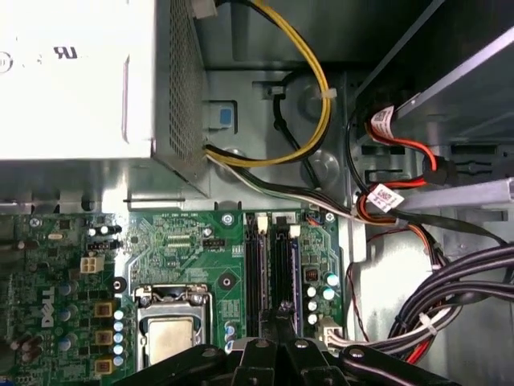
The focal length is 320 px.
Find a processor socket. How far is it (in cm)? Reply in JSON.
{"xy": [173, 311], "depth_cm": 21.3}
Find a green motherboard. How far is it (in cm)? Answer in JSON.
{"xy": [86, 279], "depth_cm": 21.7}
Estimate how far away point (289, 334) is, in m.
0.122
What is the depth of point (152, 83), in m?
0.086
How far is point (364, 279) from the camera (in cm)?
24.1
